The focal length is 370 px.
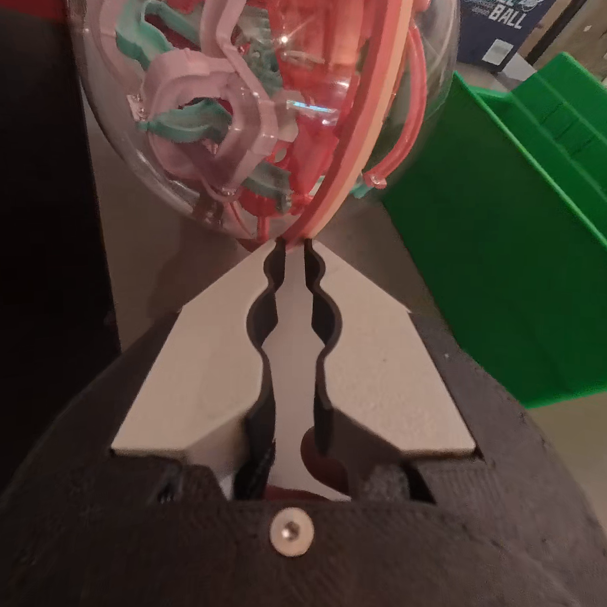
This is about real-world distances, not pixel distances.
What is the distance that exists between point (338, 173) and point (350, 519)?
3.54 inches

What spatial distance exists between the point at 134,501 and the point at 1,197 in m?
0.200

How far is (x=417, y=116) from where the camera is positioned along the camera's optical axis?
12.7 centimetres

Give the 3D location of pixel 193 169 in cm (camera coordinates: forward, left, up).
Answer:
(12.9, 3.9, 4.9)

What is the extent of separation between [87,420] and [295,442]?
0.115 meters

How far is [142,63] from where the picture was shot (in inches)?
4.42

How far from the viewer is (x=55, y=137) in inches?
8.46

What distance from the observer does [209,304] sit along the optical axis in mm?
97

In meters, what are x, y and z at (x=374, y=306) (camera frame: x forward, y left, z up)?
(0.098, -0.019, 0.000)

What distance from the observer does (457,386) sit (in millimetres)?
77

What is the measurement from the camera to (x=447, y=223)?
22.5 cm

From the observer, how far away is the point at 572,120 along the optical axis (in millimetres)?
327

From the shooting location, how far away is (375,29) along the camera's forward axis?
0.301ft

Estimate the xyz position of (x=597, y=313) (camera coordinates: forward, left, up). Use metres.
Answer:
(0.157, -0.123, -0.003)

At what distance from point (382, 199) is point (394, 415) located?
23.8 centimetres

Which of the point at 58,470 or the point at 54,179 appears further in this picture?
the point at 54,179

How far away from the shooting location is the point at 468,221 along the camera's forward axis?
0.209 m

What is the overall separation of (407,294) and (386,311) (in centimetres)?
15.5

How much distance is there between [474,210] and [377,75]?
13.3 cm
